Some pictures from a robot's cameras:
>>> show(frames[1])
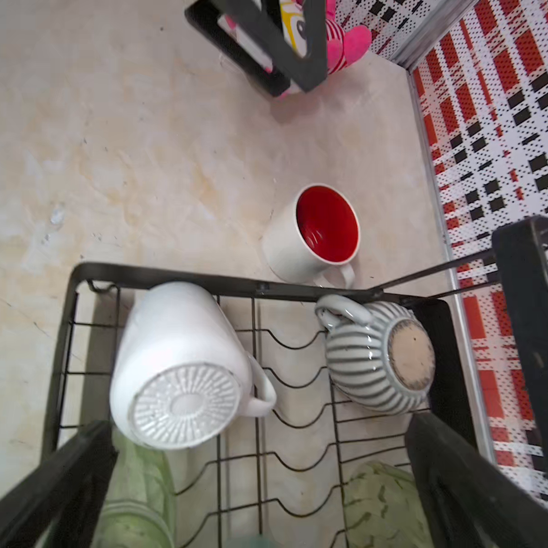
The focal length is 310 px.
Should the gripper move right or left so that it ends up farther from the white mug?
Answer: right
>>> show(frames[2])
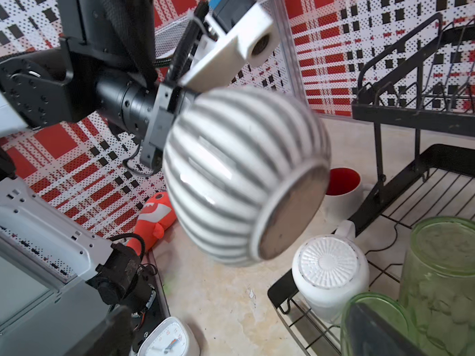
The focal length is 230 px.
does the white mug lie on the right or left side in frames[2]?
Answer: right
